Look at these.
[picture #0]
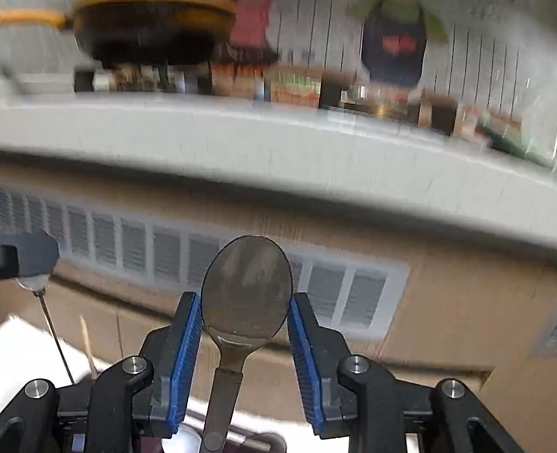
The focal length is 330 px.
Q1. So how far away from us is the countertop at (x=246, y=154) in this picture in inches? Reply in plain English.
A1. About 9.5 in.

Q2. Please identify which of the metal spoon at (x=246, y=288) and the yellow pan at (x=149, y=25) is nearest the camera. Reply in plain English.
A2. Pretty sure it's the metal spoon.

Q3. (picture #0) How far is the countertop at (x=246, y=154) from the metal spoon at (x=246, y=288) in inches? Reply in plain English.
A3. About 5.6 in, straight-line.

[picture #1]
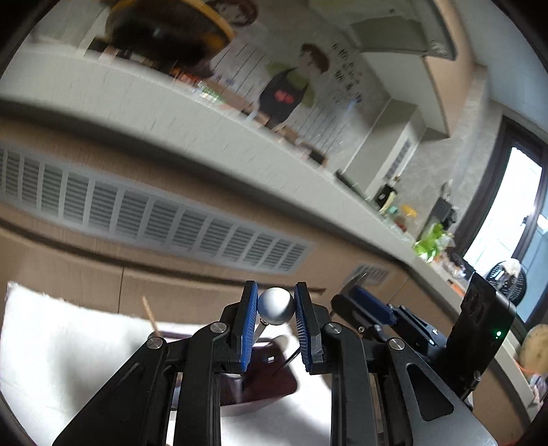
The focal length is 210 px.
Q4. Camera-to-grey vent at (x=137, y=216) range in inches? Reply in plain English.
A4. 8.0 in.

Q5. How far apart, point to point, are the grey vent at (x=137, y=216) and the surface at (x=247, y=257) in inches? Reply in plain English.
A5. ~6.8 in

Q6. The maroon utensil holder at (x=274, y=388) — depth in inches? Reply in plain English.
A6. Approximately 9.0 in.

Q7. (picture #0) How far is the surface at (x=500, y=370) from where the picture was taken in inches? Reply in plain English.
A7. The surface at (x=500, y=370) sits about 11.8 in away.

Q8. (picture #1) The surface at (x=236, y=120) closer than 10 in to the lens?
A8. yes

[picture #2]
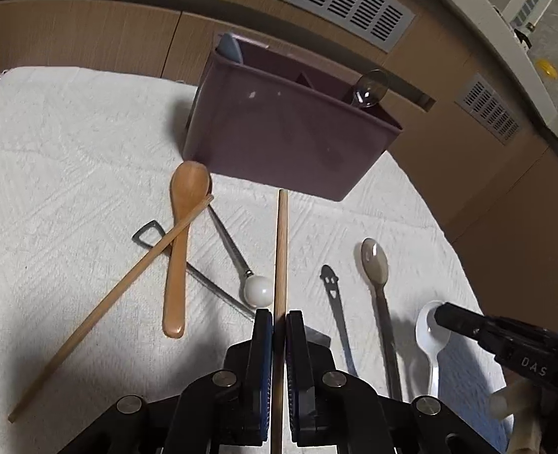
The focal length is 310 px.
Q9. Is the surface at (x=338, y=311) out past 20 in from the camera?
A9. no

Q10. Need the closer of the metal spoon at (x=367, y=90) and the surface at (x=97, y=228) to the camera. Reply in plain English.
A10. The surface at (x=97, y=228) is closer to the camera.

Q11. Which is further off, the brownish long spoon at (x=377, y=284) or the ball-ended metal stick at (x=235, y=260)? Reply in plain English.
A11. The more distant is the brownish long spoon.

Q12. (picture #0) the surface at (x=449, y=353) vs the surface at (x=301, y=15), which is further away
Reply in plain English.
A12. Farther: the surface at (x=301, y=15)

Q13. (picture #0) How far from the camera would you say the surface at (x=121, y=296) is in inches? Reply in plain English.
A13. The surface at (x=121, y=296) sits about 13.6 in away.

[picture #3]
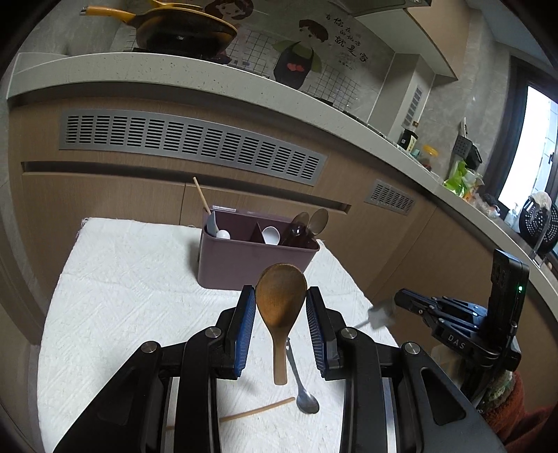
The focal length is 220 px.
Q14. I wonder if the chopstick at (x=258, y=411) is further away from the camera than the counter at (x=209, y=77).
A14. no

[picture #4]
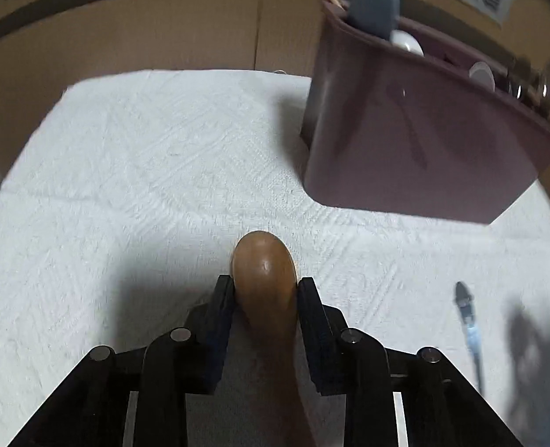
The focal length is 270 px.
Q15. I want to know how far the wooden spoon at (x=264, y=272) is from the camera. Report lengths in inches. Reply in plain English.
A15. Close to 4.6 in.

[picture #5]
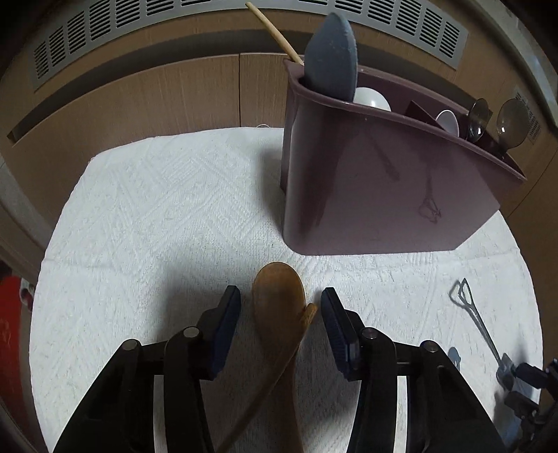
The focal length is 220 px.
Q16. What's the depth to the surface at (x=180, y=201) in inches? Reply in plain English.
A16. Around 6.4 in.

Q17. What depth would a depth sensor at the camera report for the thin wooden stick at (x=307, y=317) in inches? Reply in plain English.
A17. I'd estimate 4.6 in.

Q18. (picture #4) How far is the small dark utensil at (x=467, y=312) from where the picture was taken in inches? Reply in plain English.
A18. Roughly 5.4 in.

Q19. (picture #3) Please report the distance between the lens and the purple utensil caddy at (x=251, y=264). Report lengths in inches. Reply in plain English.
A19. 12.8 in, roughly.

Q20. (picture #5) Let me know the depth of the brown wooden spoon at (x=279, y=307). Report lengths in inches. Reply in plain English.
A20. Depth: 4.6 in.

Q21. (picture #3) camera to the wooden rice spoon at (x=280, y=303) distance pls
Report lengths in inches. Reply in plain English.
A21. Close to 4.7 in.

